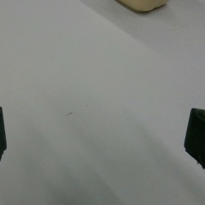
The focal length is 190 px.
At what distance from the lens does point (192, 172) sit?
0.16 meters

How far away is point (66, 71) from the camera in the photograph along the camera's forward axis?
194mm

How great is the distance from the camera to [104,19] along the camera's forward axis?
10.34 inches

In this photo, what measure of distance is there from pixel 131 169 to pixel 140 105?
0.209 feet

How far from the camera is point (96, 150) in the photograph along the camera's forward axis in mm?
152

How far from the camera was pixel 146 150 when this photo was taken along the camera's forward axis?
16.0 cm

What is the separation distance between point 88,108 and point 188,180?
0.10m

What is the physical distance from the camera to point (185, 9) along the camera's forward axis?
1.032 ft

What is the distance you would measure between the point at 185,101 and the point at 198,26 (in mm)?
155

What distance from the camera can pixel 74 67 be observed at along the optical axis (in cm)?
19.9

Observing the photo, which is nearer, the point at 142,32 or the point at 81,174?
the point at 81,174

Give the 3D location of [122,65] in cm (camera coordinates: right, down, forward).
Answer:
(2.2, -4.2, 21.4)

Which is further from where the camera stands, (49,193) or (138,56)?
(138,56)

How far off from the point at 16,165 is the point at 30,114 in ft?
0.14

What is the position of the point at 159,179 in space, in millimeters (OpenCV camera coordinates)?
(43, 59, 149)

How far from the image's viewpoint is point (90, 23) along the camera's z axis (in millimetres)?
251

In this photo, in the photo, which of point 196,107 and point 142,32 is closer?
point 196,107

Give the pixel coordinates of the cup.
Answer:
(141, 4)
